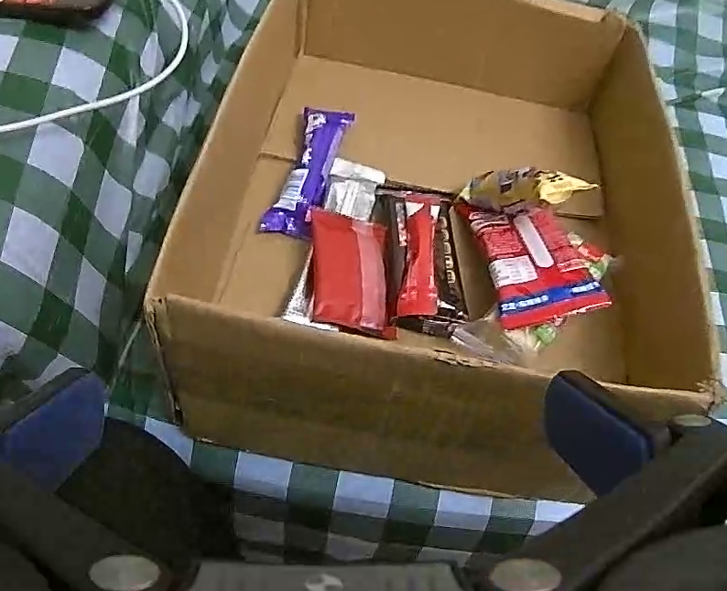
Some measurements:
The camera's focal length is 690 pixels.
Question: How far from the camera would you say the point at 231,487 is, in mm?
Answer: approx. 404 mm

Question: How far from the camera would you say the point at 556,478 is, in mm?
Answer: approx. 373 mm

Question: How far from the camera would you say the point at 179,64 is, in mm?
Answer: approx. 429 mm

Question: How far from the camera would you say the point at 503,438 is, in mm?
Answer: approx. 341 mm

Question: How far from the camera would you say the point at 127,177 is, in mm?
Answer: approx. 410 mm

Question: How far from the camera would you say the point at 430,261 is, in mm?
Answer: approx. 422 mm

